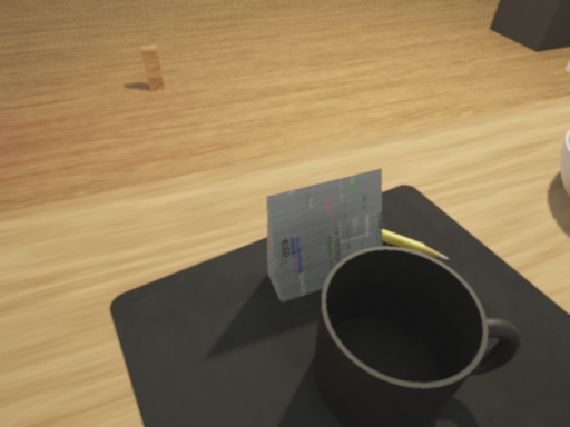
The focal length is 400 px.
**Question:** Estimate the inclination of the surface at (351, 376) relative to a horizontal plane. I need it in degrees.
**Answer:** 90

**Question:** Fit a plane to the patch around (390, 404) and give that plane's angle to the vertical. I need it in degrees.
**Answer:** 1

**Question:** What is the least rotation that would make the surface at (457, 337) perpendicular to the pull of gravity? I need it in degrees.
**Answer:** 89

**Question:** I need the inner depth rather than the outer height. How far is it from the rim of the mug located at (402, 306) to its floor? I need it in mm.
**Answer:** 66

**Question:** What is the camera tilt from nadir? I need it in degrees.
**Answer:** 46

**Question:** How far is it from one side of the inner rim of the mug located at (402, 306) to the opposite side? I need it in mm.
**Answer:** 75

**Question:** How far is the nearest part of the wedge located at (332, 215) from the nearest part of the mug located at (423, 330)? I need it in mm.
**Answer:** 31

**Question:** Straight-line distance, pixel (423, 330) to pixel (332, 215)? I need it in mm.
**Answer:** 93

